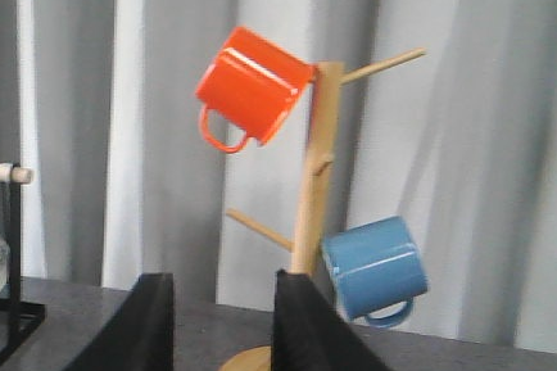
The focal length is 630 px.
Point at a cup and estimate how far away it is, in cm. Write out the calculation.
Pixel: (372, 258)
Edge pixels: (338, 290), (420, 260)
Span in the image = sqrt((420 - 338)**2 + (290 - 260)**2) = 87 px
Actual span ~ 6.8 cm
Distance = focal length * actual span / span in the image = 630 * 6.8 / 87 = 49.2 cm
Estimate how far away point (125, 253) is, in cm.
72.5
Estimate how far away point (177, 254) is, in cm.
73.5
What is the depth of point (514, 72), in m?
0.606
